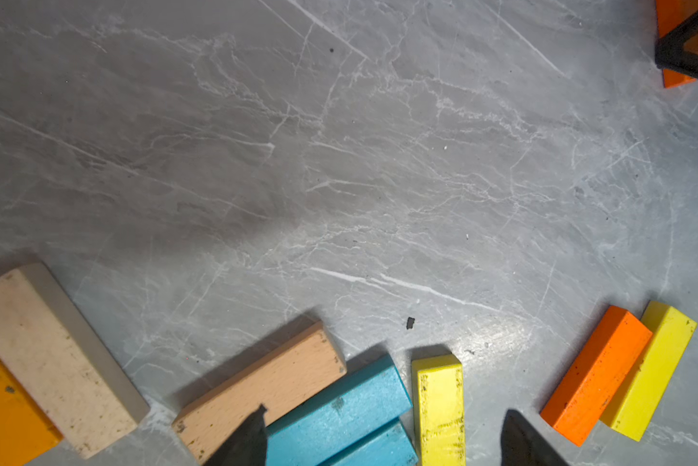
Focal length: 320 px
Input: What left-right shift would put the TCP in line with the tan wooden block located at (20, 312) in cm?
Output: 16.8 cm left
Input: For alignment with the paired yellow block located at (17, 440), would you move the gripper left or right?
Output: Left
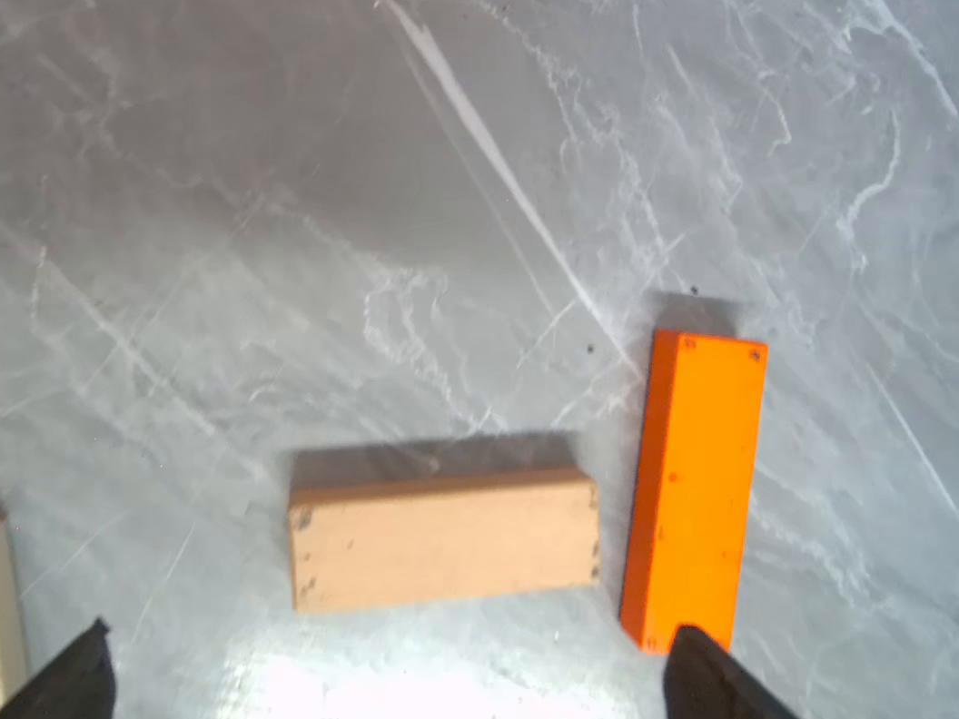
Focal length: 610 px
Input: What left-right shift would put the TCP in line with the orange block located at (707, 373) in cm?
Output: 9.2 cm right
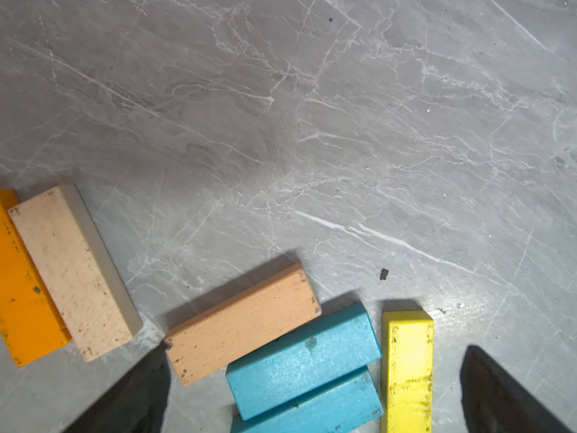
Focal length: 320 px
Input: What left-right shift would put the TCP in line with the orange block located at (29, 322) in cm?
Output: 15.6 cm left
